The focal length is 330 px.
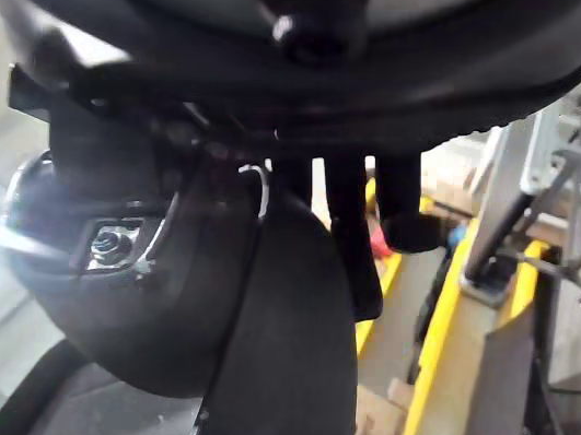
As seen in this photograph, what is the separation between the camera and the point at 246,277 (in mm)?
69

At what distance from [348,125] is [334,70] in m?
0.01

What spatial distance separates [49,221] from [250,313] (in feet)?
0.13

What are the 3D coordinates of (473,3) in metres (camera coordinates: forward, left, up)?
(0.047, -0.026, 0.031)

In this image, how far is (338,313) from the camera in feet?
0.27

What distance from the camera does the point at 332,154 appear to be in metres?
0.08

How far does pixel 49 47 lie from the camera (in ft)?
0.16

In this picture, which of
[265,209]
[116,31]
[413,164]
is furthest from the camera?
[413,164]

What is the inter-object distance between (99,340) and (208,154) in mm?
41

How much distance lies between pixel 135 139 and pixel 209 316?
3.5 cm

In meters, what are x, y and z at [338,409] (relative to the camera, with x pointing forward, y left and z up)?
(0.073, -0.010, -0.041)

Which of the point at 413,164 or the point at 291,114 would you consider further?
the point at 413,164

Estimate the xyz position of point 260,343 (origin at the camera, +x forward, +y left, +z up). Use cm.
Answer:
(6.6, 0.6, -2.5)

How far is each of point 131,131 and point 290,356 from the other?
0.05m

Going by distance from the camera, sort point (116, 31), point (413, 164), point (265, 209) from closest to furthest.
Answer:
point (116, 31) < point (265, 209) < point (413, 164)

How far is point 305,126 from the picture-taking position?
0.211ft

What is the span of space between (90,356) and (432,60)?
3.22 inches

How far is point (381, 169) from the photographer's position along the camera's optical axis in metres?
0.12

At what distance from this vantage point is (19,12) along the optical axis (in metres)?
0.05

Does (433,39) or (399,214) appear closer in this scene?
(433,39)

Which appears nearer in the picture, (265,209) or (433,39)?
(433,39)

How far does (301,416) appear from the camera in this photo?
0.07 metres

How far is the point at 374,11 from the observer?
0.05 meters
